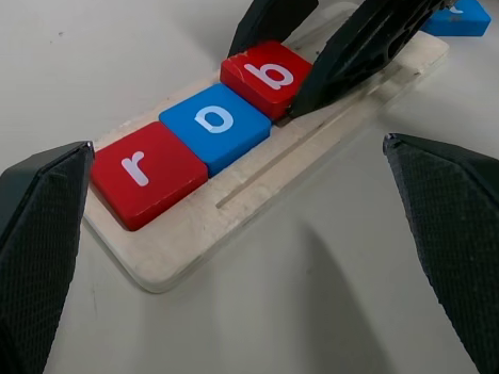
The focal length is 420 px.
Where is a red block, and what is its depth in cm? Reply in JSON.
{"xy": [145, 172], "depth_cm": 13.9}
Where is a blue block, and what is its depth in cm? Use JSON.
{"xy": [214, 123], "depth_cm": 15.4}
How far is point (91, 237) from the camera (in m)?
0.13
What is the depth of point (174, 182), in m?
0.14
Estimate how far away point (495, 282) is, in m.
0.07
